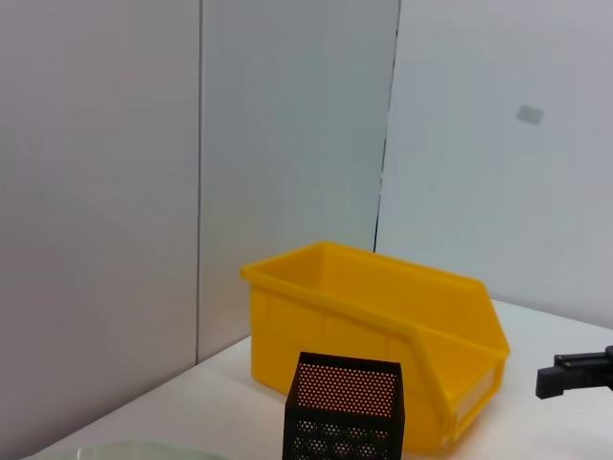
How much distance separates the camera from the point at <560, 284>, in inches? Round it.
Along the camera's viewing axis, the point at <560, 284> is 32 inches out.

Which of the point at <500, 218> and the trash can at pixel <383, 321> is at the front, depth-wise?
For the point at <500, 218> versus the trash can at pixel <383, 321>, closer to the camera is the trash can at pixel <383, 321>.

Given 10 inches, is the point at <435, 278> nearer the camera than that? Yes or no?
no

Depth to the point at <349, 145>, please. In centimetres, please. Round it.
From the lens, the point at <349, 145> is about 79 centimetres away.

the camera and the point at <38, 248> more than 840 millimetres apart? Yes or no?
no

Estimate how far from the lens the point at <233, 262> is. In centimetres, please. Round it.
In this image, the depth of the point at <233, 262> is roughly 63 centimetres.

